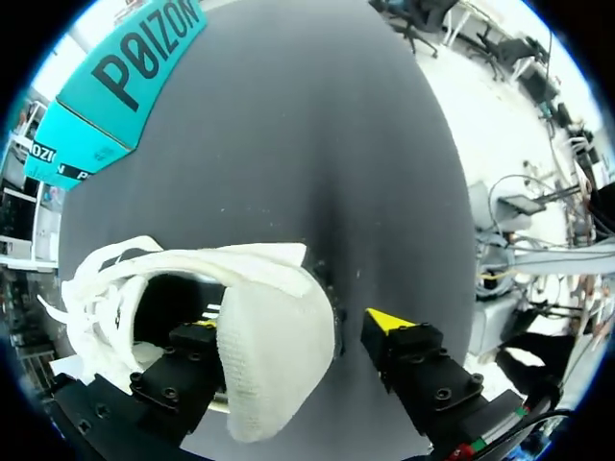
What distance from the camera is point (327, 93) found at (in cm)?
17.1

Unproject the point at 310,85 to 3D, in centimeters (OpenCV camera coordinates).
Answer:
(0.2, -16.0, 17.2)

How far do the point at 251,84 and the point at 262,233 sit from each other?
0.173 metres

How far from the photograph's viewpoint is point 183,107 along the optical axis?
176 millimetres

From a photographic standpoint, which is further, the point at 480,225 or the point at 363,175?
the point at 480,225

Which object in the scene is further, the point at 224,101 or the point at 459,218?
the point at 224,101

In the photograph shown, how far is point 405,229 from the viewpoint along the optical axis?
0.500 feet

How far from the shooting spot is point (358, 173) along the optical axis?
159 mm

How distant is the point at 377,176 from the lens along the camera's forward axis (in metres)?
0.158

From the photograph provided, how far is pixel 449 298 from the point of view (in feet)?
0.474

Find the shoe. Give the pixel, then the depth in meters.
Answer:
[273, 337], 0.068 meters

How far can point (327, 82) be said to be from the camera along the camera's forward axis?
6.81 inches

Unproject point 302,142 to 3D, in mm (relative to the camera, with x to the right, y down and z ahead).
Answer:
(-6, -82, 163)

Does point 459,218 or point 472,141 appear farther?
point 472,141

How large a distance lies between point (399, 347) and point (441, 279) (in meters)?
0.113

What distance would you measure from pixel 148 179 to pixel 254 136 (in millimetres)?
130

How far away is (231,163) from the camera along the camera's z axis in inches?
6.42

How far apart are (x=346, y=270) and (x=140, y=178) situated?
241mm
